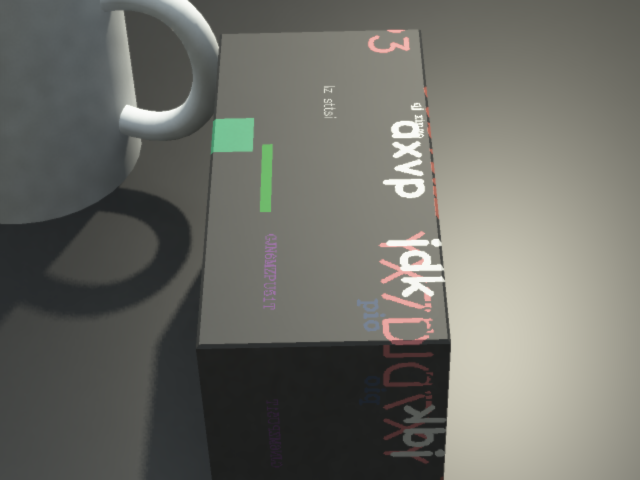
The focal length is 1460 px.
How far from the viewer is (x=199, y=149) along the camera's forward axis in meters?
0.516

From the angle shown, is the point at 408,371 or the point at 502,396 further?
the point at 502,396

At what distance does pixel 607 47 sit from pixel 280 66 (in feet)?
0.575

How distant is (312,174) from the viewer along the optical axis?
1.291 ft

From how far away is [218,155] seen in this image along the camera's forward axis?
0.400 metres

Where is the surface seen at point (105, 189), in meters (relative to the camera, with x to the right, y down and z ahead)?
(-0.073, -0.017, 0.497)

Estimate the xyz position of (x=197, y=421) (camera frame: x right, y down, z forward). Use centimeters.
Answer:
(-3.6, 5.3, 42.5)

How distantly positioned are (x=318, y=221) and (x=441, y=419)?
0.197 feet

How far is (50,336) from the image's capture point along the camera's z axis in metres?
0.452

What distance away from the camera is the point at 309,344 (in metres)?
0.349

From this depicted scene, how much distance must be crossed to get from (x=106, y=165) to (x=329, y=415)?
161 mm

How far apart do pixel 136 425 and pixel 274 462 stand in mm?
62

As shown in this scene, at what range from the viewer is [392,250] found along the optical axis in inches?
14.61

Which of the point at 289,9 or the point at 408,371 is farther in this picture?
the point at 289,9

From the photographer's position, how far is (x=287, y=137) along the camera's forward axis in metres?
0.405

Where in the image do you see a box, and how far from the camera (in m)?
(323,263), 0.368 m

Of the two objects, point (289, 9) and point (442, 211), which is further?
point (289, 9)

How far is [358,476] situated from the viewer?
0.383 metres
